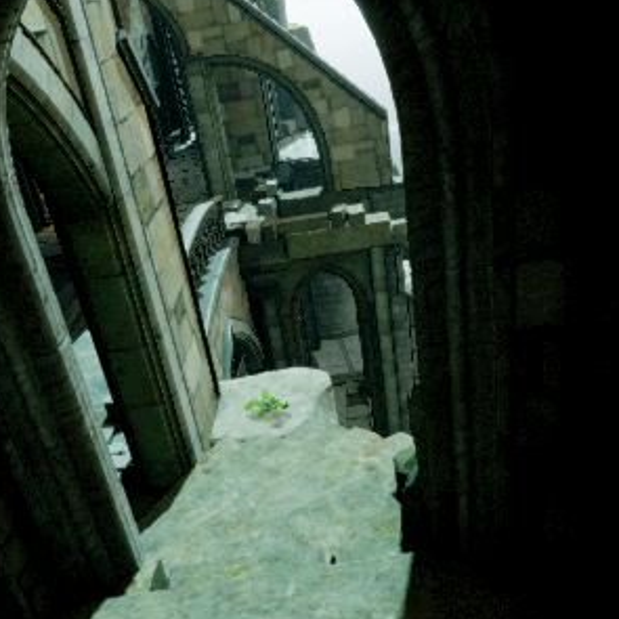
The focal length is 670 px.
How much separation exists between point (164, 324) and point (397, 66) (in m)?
5.67

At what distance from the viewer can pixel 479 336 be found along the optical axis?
4134 millimetres

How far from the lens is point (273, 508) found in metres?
7.07

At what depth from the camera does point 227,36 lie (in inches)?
838

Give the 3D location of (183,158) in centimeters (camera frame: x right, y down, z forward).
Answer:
(-592, -692, 3127)

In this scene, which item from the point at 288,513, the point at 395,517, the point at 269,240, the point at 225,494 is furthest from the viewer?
the point at 269,240

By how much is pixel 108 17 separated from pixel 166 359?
430 centimetres

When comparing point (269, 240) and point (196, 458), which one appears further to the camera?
point (269, 240)

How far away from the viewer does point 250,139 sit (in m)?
26.8

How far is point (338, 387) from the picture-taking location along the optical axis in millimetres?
26558

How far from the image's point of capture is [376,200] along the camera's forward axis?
2354 centimetres

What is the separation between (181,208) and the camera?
23.0 m

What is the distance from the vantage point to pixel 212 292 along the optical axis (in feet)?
48.6

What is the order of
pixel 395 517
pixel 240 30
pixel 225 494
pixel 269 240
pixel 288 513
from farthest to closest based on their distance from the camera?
pixel 240 30 → pixel 269 240 → pixel 225 494 → pixel 288 513 → pixel 395 517

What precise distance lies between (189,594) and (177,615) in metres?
0.20

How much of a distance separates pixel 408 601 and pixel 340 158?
19642mm

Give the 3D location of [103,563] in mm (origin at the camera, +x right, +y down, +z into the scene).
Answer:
(-1603, 1972, 4970)

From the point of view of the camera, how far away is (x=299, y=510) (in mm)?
6632

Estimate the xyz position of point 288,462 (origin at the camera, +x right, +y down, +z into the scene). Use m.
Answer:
(-0.28, 1.93, 8.28)

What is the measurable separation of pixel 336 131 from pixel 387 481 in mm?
17405

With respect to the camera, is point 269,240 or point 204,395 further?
point 269,240

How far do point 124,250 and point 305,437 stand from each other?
3.30m

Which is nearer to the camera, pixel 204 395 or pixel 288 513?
pixel 288 513
